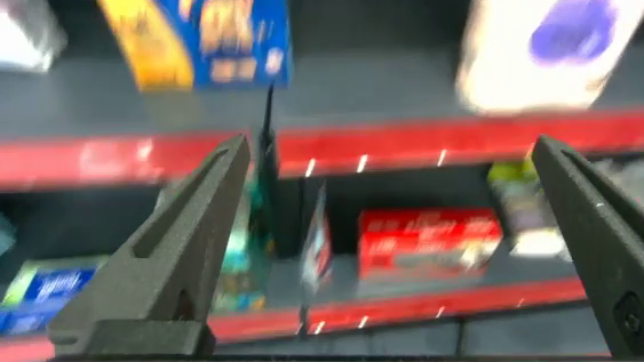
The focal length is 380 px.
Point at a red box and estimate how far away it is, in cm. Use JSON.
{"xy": [418, 242], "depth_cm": 62.3}
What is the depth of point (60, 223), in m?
0.732
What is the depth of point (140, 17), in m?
0.347
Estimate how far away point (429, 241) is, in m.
0.625
